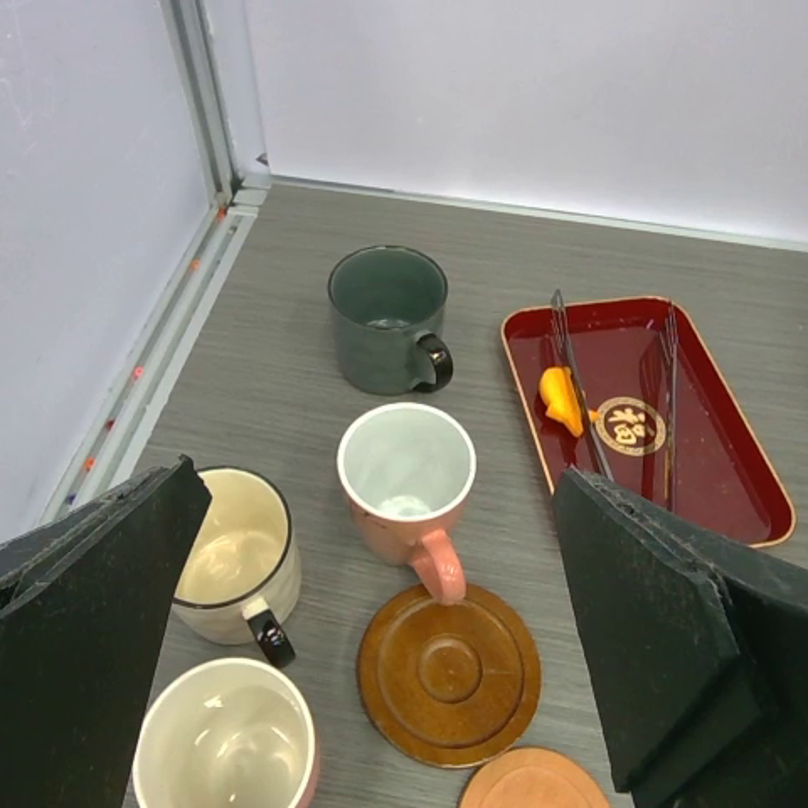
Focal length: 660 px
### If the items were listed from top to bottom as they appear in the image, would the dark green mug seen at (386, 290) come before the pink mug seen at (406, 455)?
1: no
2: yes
2

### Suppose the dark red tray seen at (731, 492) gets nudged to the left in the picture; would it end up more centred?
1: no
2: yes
2

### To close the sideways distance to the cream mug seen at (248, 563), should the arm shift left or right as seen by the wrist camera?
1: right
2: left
2

